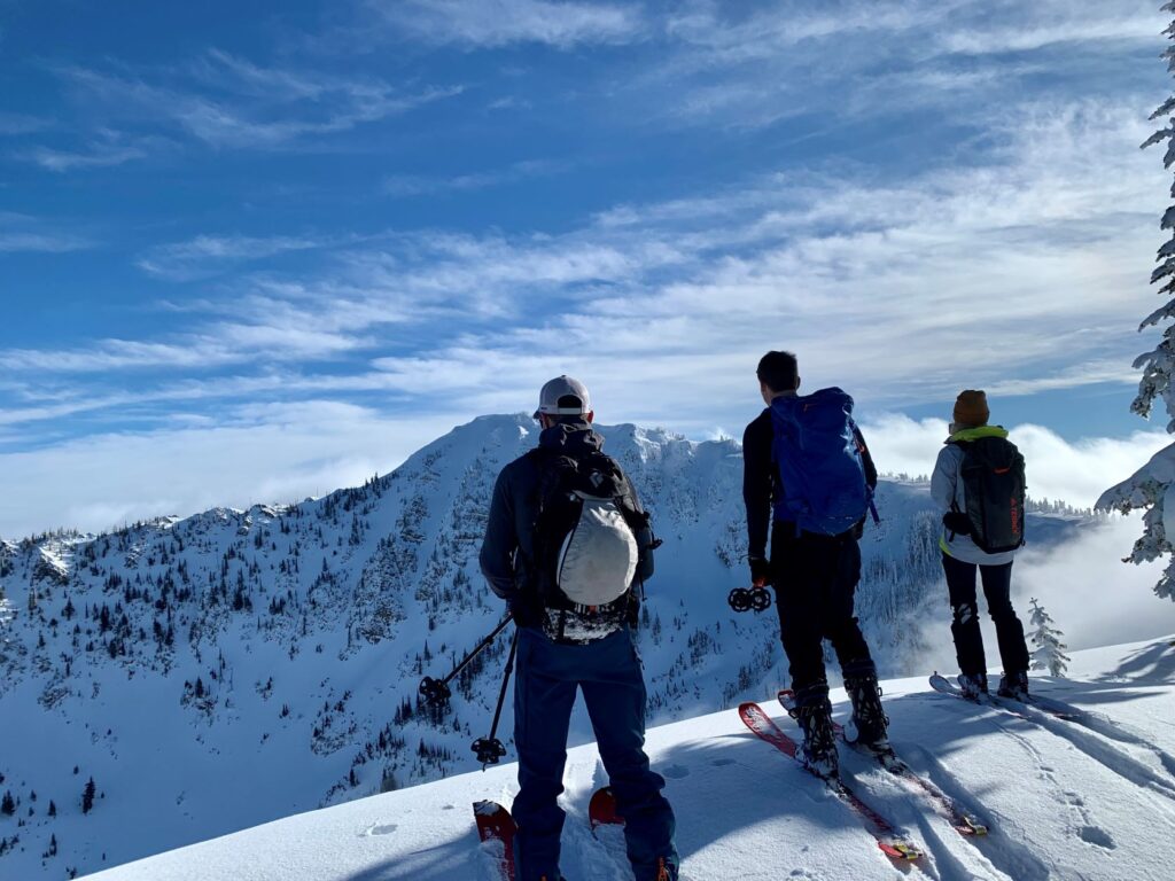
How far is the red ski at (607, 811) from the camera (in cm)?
485.5
